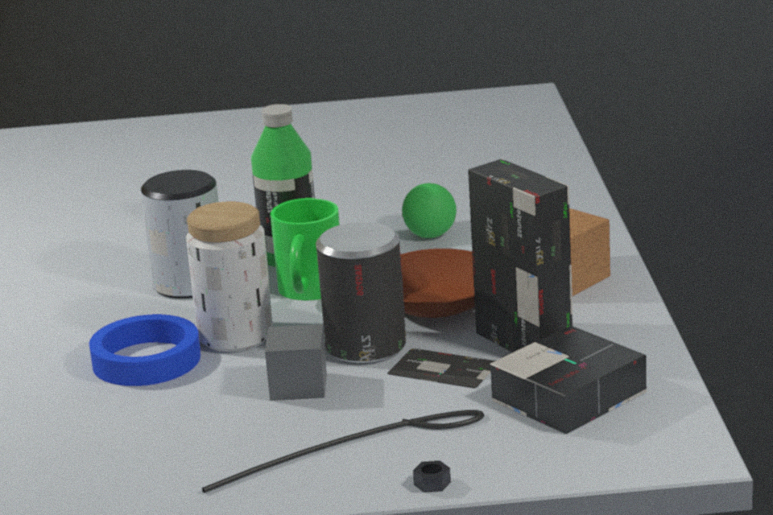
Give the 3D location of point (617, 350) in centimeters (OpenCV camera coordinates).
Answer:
(19.5, 7.9, 154.6)

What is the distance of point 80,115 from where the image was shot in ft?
14.648

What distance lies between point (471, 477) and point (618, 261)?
0.431 meters

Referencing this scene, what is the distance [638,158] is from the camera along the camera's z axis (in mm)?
3949

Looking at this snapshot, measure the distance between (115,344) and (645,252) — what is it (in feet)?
6.413

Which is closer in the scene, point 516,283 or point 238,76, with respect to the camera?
point 516,283

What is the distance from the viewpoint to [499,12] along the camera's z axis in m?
5.049

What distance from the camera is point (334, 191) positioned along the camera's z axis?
202.8 centimetres

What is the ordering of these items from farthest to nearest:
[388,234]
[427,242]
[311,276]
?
[427,242]
[311,276]
[388,234]

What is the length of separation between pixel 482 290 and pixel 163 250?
32.8 centimetres

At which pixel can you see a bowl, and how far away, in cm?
(437, 282), 177.1 cm

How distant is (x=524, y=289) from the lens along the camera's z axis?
1.591 m

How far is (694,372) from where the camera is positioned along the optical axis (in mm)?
1578

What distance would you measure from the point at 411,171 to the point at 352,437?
61.5cm

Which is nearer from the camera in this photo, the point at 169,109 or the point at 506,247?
the point at 506,247

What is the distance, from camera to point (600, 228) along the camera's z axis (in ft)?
5.709

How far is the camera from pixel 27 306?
179.7 cm

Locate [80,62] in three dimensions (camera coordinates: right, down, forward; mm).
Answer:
(-815, -520, 4873)
